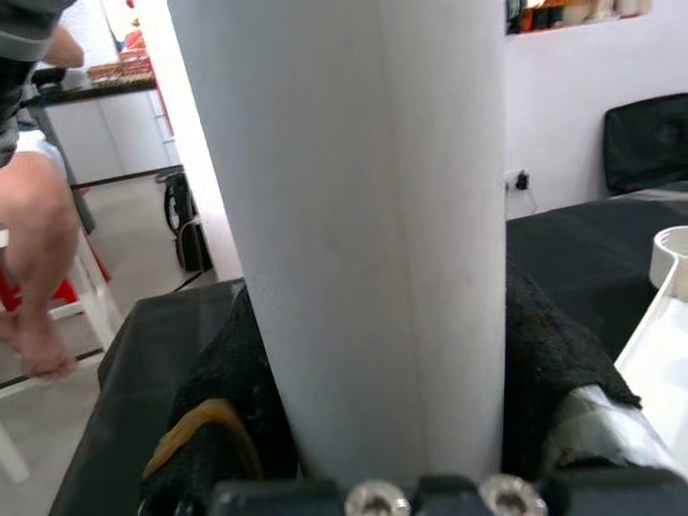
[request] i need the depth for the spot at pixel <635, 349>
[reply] 28 centimeters
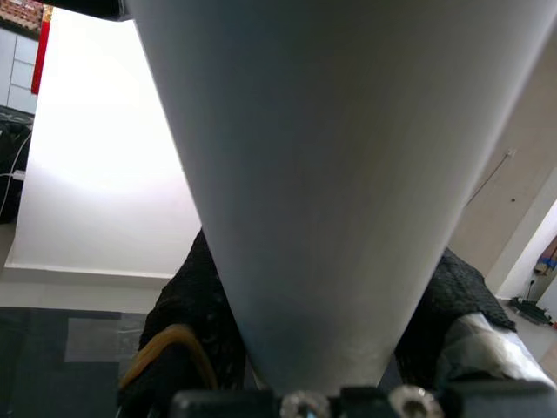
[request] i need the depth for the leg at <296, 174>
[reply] 5 centimeters
